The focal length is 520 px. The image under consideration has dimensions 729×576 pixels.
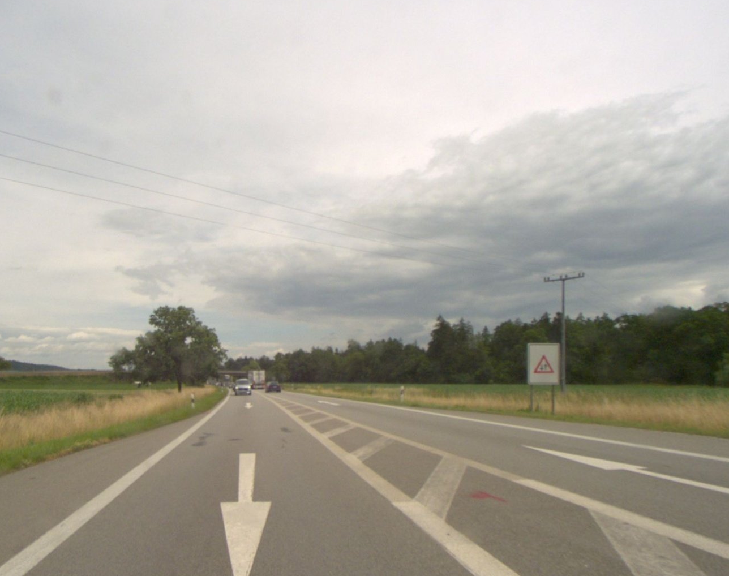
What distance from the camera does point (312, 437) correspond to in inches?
530

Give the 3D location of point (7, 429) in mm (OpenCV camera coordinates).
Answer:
(-11839, 4464, 14629)

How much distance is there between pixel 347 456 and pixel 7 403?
23.9m

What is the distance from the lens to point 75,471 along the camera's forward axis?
860 cm

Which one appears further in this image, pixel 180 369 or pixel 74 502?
pixel 180 369

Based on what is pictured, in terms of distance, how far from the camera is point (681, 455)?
1023 centimetres

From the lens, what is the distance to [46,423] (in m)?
16.5

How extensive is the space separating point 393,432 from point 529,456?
4.98m

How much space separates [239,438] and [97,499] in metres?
7.62

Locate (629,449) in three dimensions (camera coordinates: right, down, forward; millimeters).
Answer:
(4991, 3191, 10960)

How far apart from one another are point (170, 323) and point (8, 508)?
6018 cm

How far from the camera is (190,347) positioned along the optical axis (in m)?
59.6

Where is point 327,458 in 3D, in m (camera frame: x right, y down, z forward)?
(-0.75, 3.36, 10.03)

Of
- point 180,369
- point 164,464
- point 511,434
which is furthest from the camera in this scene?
point 180,369

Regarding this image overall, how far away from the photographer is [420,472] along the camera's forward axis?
8.57 meters

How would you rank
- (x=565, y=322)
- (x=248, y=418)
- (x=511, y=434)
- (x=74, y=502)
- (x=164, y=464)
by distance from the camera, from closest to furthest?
(x=74, y=502) → (x=164, y=464) → (x=511, y=434) → (x=248, y=418) → (x=565, y=322)

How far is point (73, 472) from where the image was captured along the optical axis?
27.4 ft

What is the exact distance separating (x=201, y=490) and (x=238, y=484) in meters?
0.65

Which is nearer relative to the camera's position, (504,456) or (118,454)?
(504,456)

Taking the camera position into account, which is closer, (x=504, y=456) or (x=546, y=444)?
(x=504, y=456)

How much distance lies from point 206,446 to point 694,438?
11.0m

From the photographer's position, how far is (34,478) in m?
7.72

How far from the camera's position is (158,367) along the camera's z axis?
2323 inches
